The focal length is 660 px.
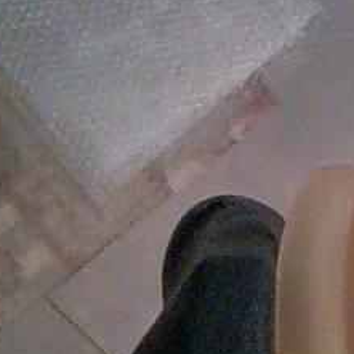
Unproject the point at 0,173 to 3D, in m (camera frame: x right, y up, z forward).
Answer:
(-0.166, 0.002, 0.676)

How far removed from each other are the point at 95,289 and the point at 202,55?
254 millimetres

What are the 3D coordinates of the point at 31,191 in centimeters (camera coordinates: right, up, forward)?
(-13.7, -1.5, 67.3)

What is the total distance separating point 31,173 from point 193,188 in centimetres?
15.6

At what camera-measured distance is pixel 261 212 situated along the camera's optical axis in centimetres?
8.6

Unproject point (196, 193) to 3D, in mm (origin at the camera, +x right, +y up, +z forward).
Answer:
(20, -17, 649)

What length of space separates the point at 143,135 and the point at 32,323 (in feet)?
0.711

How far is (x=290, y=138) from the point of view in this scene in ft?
2.097

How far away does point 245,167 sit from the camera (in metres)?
0.644

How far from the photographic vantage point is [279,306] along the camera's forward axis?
0.069m

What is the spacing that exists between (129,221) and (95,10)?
20.5cm

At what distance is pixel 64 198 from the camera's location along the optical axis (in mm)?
669

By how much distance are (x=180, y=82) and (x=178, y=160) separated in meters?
0.076

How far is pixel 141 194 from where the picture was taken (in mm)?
658

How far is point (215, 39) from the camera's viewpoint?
640mm

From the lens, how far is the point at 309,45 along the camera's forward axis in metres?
0.634

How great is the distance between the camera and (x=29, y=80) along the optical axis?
2.183 feet

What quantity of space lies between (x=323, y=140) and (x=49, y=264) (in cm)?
29.7
